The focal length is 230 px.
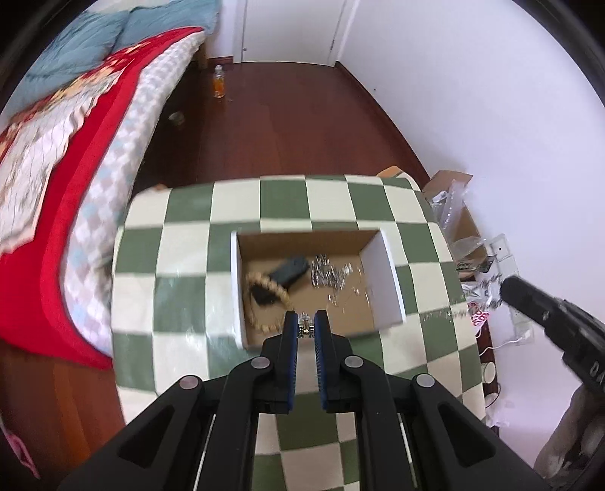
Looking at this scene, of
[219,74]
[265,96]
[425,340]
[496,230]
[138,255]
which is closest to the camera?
[138,255]

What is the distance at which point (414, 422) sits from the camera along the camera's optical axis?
0.057 metres

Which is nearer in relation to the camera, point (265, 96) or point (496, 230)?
point (496, 230)

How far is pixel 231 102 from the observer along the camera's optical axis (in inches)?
44.77

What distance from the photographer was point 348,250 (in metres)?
0.320

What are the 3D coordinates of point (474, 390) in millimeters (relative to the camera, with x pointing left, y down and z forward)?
(-301, 238, 276)

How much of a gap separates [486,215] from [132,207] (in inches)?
44.25

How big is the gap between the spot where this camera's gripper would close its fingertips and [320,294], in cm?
17.4

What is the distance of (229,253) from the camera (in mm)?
303

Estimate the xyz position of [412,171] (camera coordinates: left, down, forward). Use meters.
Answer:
(-0.602, -0.475, 1.130)

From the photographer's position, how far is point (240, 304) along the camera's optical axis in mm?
231

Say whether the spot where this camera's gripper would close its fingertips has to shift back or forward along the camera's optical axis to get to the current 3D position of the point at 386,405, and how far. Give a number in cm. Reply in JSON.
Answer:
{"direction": "back", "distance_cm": 7.2}

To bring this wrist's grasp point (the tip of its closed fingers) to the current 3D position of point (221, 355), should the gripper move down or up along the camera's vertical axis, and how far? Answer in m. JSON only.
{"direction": "down", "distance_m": 0.085}

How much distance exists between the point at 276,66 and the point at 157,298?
2.072m

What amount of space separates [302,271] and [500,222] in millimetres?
886

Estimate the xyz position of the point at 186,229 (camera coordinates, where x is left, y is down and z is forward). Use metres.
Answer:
(0.172, -0.040, 0.305)

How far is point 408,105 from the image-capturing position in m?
1.027

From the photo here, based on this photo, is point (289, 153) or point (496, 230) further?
point (289, 153)

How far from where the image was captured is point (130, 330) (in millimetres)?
232

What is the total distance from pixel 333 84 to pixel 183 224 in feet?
5.844

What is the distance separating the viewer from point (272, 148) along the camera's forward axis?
1.004 meters

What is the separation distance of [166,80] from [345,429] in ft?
3.354

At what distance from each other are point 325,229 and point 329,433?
25.7 cm

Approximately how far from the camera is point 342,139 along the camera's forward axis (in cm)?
113.2

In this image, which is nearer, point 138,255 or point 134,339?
point 134,339

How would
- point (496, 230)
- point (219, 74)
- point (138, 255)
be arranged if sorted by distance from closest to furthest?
point (138, 255) < point (496, 230) < point (219, 74)

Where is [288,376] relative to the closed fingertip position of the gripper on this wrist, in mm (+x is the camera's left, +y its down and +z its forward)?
(6, 9, -54)
